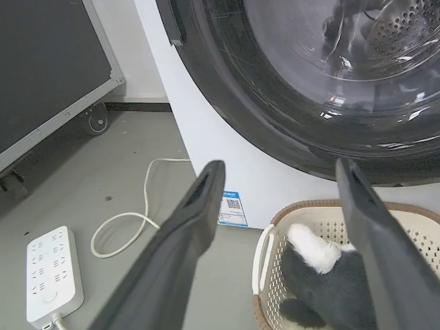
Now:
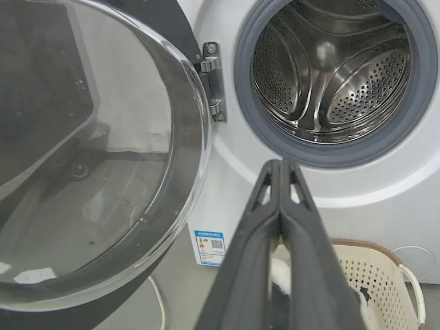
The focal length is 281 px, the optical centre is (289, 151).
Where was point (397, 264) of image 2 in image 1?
out of view
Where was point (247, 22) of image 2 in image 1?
out of view
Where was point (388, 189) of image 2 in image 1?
out of view
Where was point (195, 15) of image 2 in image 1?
out of view
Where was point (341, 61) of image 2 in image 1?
out of view
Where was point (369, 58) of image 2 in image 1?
out of view
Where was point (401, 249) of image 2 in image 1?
out of view
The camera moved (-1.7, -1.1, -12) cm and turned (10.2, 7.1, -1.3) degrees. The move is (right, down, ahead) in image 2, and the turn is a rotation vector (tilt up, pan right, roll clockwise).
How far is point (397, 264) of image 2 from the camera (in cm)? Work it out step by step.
In image 1: out of view, so can't triangulate
Depth by eye ≈ 54.2 cm
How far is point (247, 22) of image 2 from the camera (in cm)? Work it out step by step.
In image 1: out of view, so can't triangulate
Depth by eye ≈ 45.0 cm
